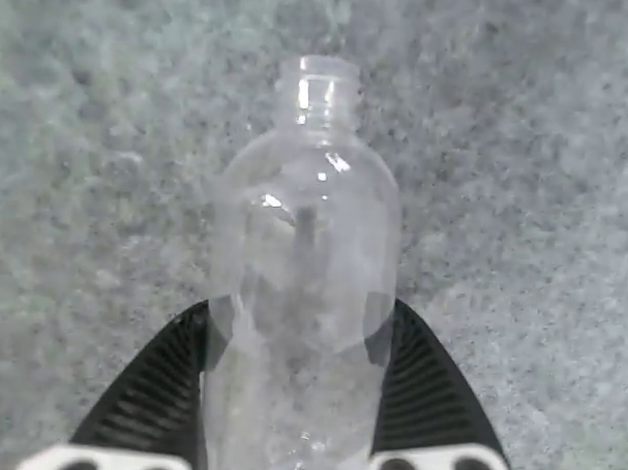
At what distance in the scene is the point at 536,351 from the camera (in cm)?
15.9

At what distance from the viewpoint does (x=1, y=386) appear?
135mm

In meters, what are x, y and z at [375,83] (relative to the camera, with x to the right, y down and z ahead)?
(0.016, -0.041, 0.126)

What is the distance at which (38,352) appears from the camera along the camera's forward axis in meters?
0.133

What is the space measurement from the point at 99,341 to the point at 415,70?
0.117 m

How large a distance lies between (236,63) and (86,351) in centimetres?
9.1

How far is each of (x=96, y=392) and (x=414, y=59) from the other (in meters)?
0.132

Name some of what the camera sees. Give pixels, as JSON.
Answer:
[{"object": "uncapped bottle", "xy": [303, 268]}]

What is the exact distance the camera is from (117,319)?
13.4 cm

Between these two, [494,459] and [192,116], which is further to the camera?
[192,116]

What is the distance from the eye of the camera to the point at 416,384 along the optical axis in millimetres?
99

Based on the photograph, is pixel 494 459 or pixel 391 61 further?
pixel 391 61

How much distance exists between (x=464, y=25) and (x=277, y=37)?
0.050 m

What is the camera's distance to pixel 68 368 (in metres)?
0.136

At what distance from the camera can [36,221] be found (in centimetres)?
12.3

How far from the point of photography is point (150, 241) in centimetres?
12.9

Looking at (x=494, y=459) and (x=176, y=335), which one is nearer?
(x=494, y=459)

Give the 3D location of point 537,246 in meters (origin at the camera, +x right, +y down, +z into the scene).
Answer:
(0.070, 0.004, 0.147)
